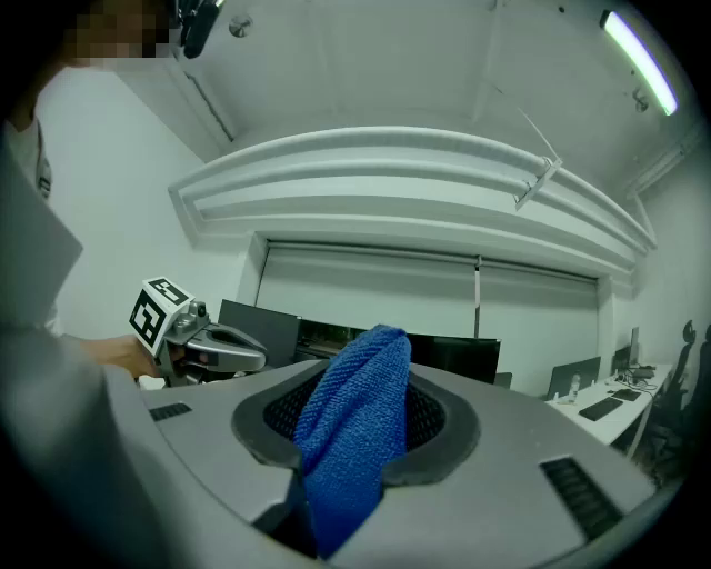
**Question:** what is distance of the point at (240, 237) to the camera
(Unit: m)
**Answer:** 1.278 meters

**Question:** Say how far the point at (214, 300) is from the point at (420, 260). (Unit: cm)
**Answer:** 172.0 centimeters

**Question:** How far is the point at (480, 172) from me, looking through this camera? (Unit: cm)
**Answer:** 68.7 centimeters

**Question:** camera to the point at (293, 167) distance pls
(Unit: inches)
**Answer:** 34.9 inches

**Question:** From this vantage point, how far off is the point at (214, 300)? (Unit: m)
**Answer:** 1.182 meters

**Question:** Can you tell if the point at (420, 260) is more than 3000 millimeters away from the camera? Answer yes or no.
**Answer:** no

